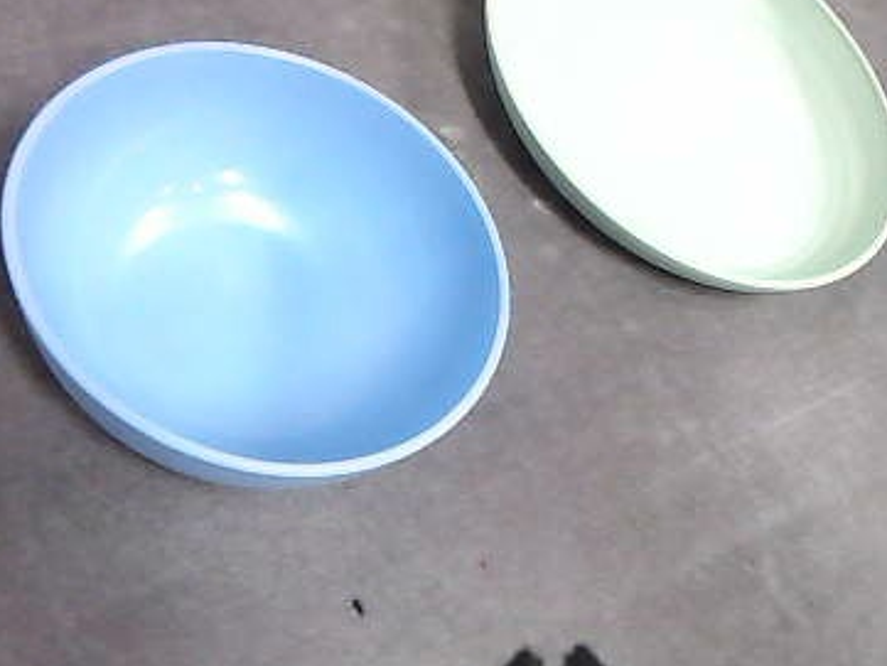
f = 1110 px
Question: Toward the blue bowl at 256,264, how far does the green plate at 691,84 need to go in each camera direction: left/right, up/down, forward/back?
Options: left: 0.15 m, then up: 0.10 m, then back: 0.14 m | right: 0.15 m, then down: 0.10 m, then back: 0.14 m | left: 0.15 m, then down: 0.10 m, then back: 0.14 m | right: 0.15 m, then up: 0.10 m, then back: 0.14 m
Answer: left: 0.15 m, then down: 0.10 m, then back: 0.14 m

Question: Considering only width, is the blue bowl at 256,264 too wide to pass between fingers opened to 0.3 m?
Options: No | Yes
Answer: No

